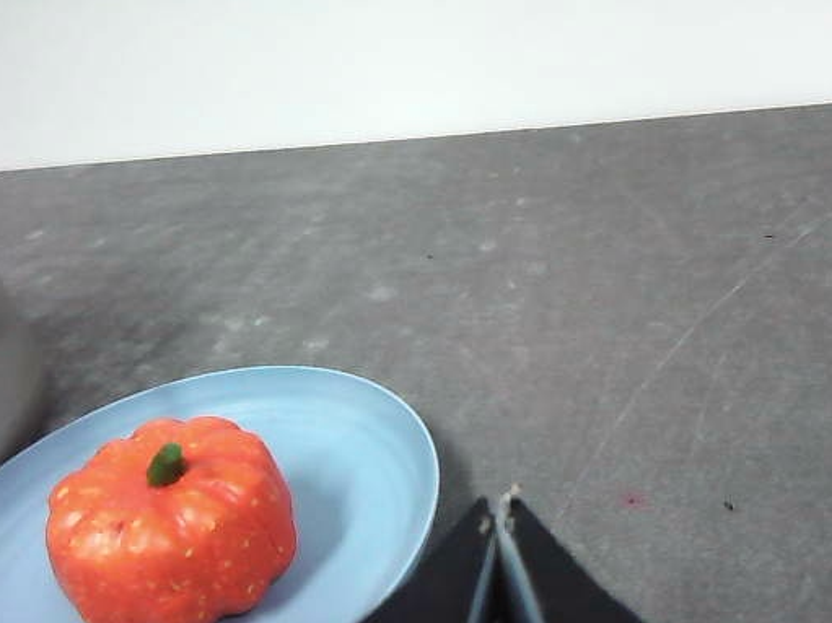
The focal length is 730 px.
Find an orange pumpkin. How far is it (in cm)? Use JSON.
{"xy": [171, 532], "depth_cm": 23.6}
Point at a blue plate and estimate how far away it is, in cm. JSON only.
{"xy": [357, 457], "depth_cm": 33.1}
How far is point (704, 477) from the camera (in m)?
0.303
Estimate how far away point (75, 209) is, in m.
0.688
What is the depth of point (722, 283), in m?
0.435
